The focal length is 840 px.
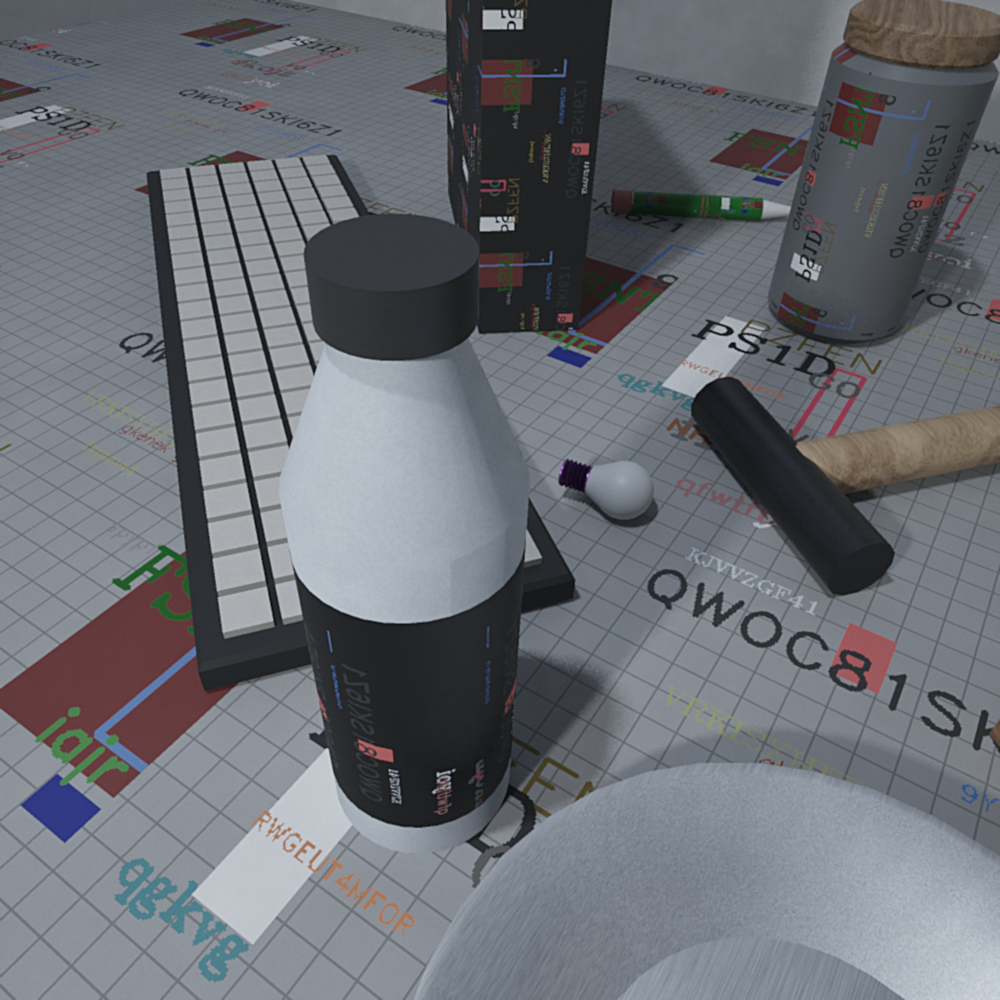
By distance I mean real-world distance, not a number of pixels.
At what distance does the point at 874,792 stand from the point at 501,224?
297mm

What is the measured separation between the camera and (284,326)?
0.418 m

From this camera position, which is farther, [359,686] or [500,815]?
[500,815]

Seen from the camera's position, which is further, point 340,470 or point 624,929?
point 624,929

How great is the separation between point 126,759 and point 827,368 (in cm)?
36.4

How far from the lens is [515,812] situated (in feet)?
0.809

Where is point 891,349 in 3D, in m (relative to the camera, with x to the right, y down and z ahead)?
(0.209, -0.080, 0.448)

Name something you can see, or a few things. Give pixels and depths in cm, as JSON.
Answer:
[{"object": "bottle", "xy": [407, 533], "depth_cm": 15.7}, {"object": "bulb", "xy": [611, 486], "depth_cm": 32.8}]

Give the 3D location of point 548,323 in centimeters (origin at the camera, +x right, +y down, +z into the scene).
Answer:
(2.6, -9.4, 44.8)

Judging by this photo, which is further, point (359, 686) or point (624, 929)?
point (624, 929)

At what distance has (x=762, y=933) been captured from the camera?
21.9 cm

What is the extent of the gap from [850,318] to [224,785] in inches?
14.51

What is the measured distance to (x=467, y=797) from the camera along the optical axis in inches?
8.80

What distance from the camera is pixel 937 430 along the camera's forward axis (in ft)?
1.154

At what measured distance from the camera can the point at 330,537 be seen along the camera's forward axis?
16.0 cm

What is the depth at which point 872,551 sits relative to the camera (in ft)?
0.986

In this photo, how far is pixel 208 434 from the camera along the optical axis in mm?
349

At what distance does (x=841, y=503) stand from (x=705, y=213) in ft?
1.031
